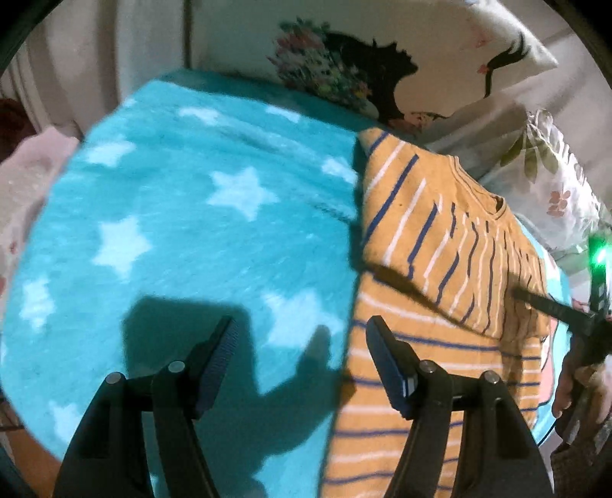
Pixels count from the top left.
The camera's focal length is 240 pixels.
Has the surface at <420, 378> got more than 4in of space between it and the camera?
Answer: No
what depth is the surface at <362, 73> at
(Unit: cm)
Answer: The camera is 19cm from the surface at <362, 73>.
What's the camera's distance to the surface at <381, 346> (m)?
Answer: Around 0.09m.
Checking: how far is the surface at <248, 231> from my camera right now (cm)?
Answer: Looks like 17cm.
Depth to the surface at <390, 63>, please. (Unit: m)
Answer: Close to 0.16m.
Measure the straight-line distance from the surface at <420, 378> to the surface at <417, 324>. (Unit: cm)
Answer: Somewhere around 12cm.
